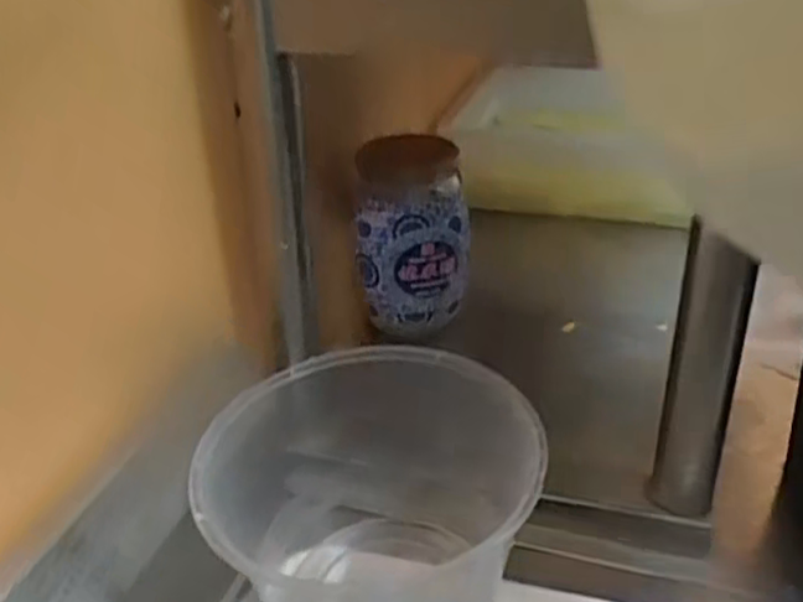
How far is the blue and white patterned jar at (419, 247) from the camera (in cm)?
74.4
